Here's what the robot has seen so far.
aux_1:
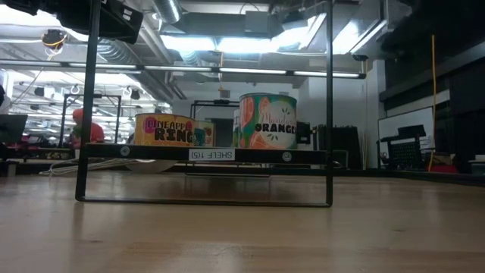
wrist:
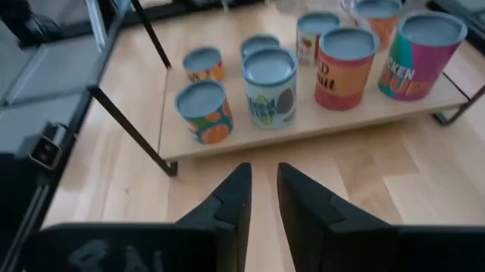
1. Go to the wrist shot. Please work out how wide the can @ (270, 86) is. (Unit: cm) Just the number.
5.7
